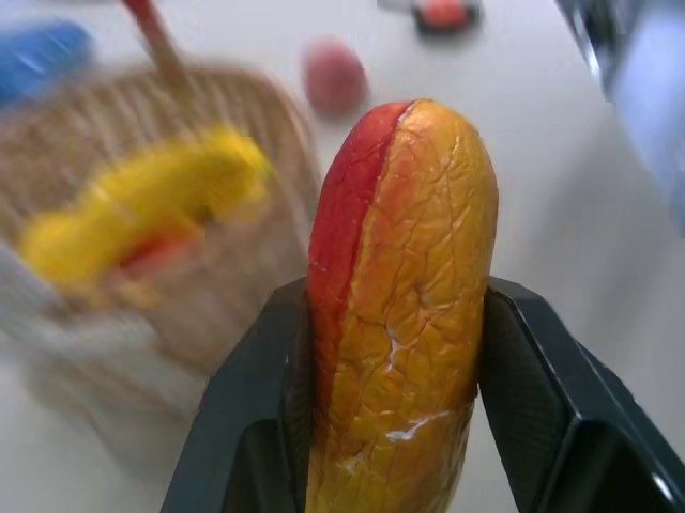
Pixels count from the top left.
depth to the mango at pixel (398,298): 2.8 inches
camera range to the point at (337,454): 2.9 inches
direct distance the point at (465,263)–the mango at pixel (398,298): 0.5 inches
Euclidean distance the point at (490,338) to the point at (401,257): 1.0 inches
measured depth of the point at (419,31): 19.4 inches
